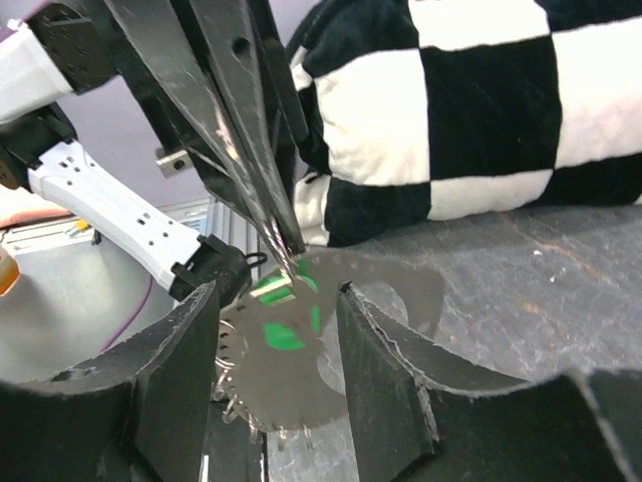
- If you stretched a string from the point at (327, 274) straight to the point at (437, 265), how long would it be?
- roughly 0.475 metres
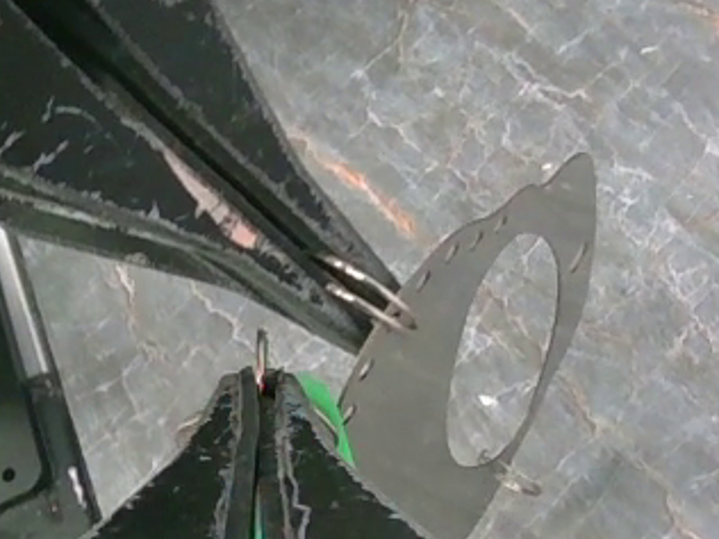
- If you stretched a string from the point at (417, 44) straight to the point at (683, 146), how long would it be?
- roughly 0.128 metres
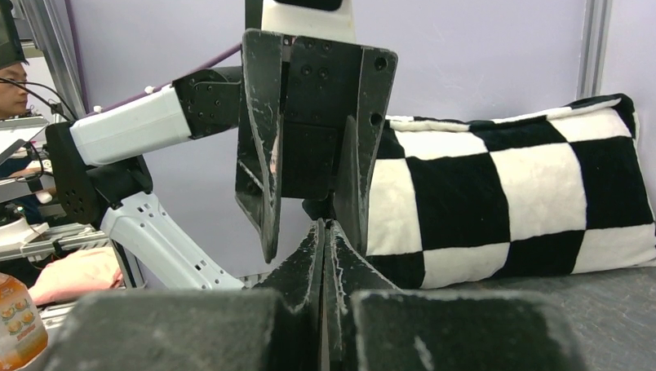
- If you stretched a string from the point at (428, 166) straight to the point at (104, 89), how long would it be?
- roughly 0.587 metres
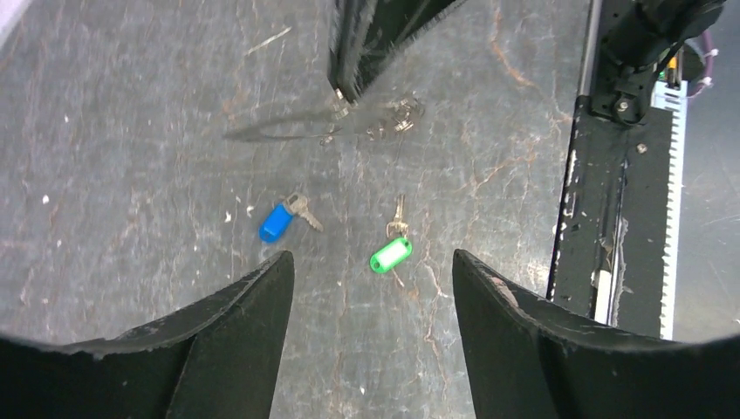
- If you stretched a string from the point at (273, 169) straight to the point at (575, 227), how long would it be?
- roughly 0.341 metres
